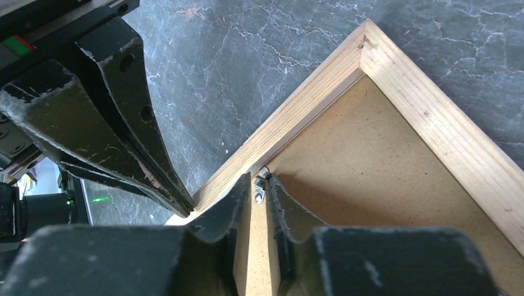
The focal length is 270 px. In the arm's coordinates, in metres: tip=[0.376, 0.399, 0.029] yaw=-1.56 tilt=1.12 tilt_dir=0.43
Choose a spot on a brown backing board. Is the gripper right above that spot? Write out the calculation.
Brown backing board: at (357, 168)
Spot straight below the gripper: (278, 178)
Gap right in the picture ≈ 0.053 m
Gap up in the picture ≈ 0.006 m
Picture right, in the arm's axes = (cos(yaw), sin(yaw)) = (cos(-1.56), sin(-1.56)) = (0.011, -1.000)
Picture up, in the arm's axes = (-sin(yaw), cos(yaw)) = (1.000, 0.011)
Move = gap right · picture right + gap up · picture up = 0.053 · (0.011, -1.000) + 0.006 · (1.000, 0.011) = (0.007, -0.053) m
New position = tip + move = (0.376, 0.399) + (0.007, -0.053) = (0.383, 0.346) m
Distance to move = √(0.007² + (-0.053)²) = 0.053 m
Lined up (within 0.02 m)? 0.053 ≥ 0.02, so no
